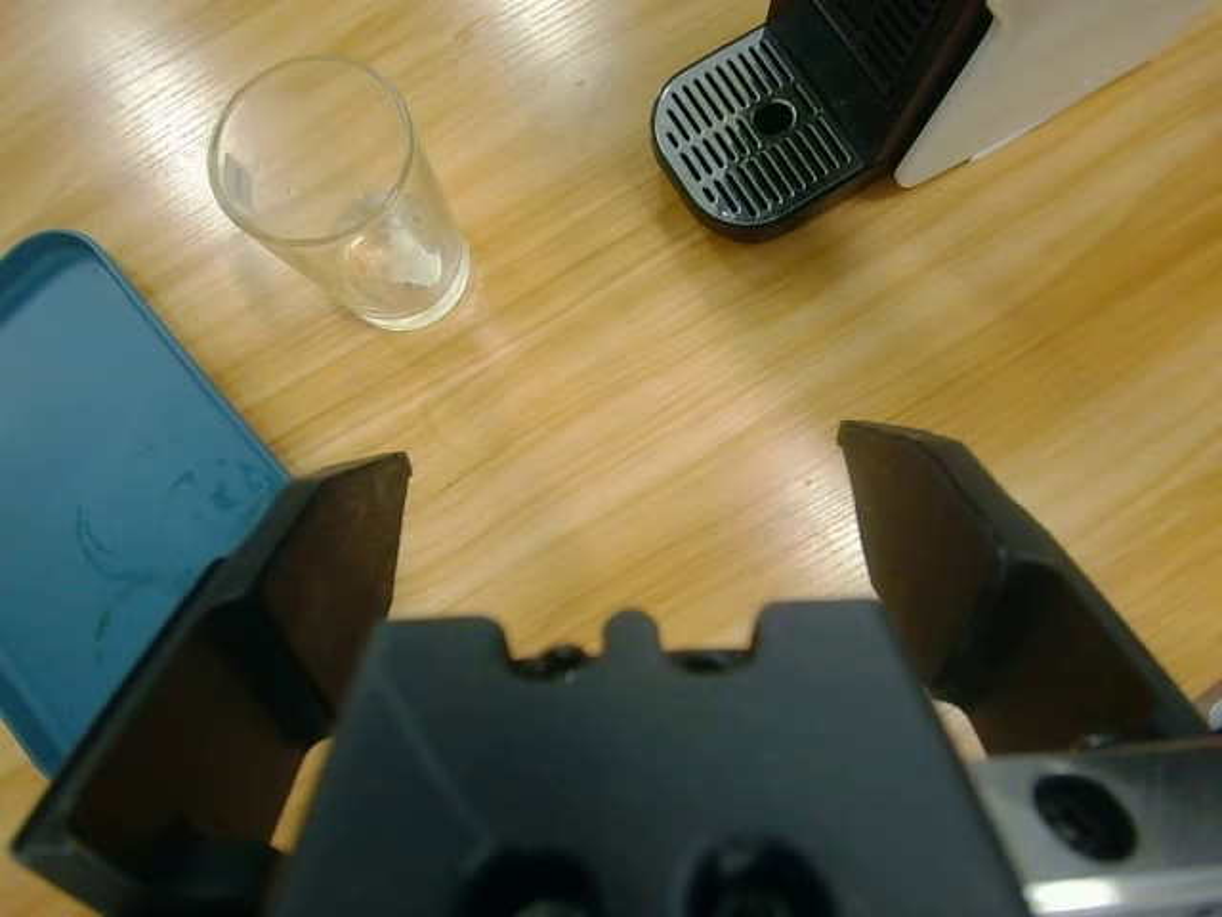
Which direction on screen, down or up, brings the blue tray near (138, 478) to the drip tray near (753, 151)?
up
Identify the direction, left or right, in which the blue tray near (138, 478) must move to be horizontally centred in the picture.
right
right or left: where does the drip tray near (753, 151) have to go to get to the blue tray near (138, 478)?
left
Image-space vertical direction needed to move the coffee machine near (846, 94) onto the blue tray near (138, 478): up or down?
down
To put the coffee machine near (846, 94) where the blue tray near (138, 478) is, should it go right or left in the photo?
left
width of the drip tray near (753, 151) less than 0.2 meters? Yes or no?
yes
